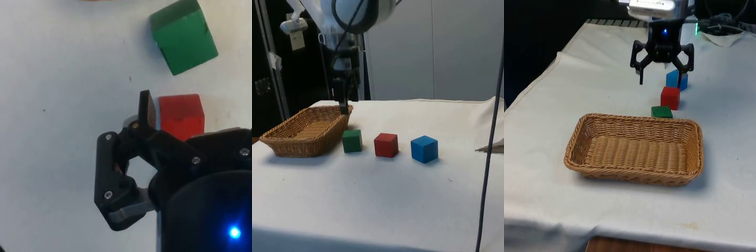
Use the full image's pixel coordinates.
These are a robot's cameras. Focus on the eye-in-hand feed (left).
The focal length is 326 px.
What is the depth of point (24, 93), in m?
0.38
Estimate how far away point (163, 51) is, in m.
0.31
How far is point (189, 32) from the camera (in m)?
0.30
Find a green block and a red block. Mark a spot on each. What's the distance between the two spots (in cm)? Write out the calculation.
Green block: at (183, 34), depth ≈ 29.7 cm
Red block: at (181, 116), depth ≈ 35.9 cm
Gap across the image ≈ 7.2 cm
Depth gap = 35.9 − 29.7 = 6.2 cm
Straight-line distance = √(gap across the image² + depth gap²) = √(7.2² + 6.2²) = 9.5 cm
